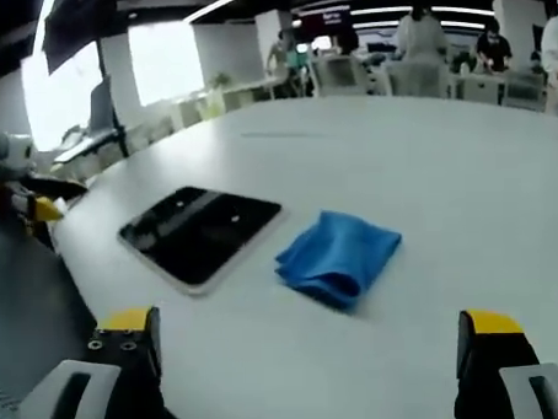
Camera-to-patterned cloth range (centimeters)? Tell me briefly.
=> This photo doesn't show any patterned cloth.
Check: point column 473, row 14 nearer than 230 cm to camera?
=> no
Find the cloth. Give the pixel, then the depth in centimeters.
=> column 338, row 256, 20 cm
